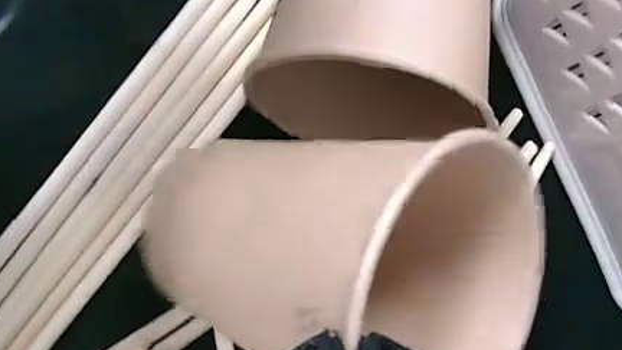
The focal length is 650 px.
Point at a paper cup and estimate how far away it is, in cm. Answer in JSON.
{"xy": [375, 52], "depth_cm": 17.5}
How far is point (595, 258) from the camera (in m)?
0.256
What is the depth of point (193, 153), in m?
0.214
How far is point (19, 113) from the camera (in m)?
0.210
